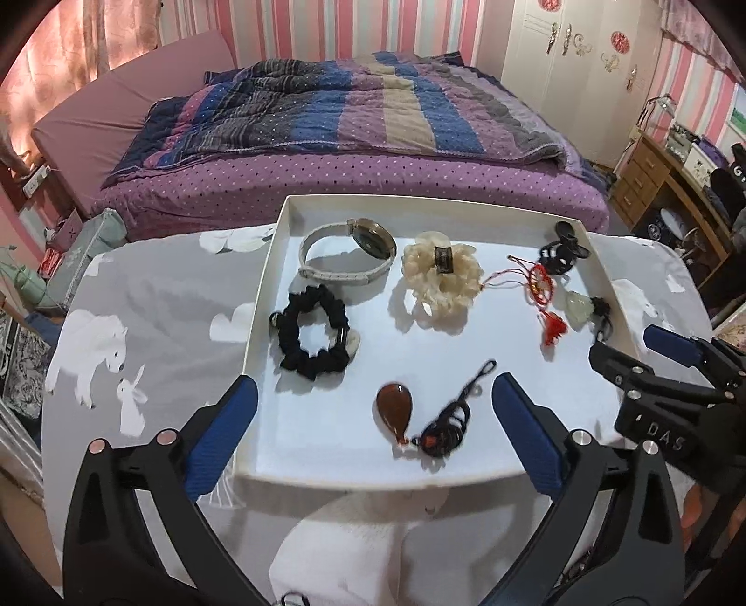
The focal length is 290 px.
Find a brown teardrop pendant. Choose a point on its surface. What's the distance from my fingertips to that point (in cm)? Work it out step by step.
Where the fingertips would meet: pixel (372, 372), depth ≈ 13.1 cm
Brown teardrop pendant: pixel (395, 410), depth ≈ 17.8 cm
Ahead = object depth - fingertip depth = 17.8 - 13.1 = 4.7 cm
Right of the fingertips ≈ 1.5 cm
Down from the fingertips ≈ 3.9 cm
Total distance = sqrt(ahead^2 + right^2 + down^2) = sqrt(4.7^2 + 1.5^2 + 3.9^2) = 6.3 cm
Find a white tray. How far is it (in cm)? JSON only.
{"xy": [261, 299], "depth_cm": 19.7}
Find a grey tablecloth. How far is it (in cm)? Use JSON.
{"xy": [154, 303], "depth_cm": 22.0}
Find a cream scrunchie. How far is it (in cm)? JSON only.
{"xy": [441, 280], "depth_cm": 23.5}
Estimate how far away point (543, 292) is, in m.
0.244
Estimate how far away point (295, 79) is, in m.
1.103
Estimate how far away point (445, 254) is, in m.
0.239
